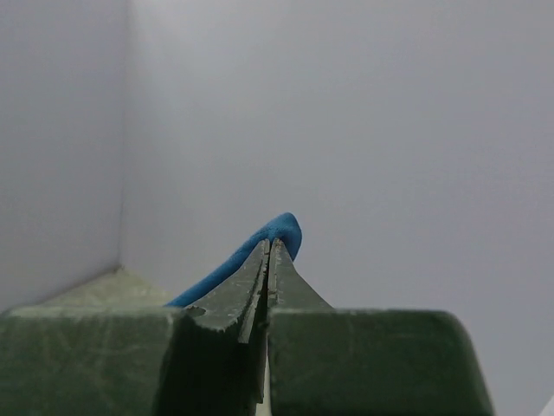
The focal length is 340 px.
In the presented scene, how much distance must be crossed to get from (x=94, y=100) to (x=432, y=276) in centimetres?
94.0

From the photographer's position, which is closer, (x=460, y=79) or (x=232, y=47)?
(x=460, y=79)

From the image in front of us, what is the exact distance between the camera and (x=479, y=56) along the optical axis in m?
0.549

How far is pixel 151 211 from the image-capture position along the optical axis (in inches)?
41.23

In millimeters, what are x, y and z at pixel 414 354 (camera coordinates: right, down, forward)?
(12, 14, 31)

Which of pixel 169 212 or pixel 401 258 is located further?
pixel 169 212

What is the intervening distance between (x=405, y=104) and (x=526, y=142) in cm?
20.5

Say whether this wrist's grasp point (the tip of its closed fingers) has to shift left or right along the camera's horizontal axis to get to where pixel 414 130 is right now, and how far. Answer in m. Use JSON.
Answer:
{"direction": "right", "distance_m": 0.246}

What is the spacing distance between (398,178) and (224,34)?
49.9 cm

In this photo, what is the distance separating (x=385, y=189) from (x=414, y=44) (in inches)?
10.46

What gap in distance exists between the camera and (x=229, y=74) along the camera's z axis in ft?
2.574

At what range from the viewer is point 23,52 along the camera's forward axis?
2.390 ft

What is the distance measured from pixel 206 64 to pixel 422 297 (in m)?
0.717

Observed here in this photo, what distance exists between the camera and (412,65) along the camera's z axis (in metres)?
0.599

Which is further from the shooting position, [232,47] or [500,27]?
[232,47]

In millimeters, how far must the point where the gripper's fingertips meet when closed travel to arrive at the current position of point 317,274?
685

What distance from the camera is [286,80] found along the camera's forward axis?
2.368 feet

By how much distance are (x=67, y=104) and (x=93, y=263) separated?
1.673 ft

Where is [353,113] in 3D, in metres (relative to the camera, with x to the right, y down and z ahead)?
(0.137, -0.184, 0.672)

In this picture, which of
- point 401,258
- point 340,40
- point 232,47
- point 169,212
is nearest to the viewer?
point 340,40

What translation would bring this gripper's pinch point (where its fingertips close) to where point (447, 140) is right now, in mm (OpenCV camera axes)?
(297, -135, 456)

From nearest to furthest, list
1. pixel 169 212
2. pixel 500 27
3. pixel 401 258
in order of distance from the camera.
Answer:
pixel 500 27 < pixel 401 258 < pixel 169 212

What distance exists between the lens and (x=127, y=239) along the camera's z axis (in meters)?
1.141

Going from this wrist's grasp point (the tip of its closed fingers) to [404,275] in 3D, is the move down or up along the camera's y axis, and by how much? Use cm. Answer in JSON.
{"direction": "down", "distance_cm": 12.6}

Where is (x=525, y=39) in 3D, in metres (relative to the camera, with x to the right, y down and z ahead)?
(0.371, -0.256, 0.516)

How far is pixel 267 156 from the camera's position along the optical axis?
2.599ft

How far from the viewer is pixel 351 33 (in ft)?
2.082
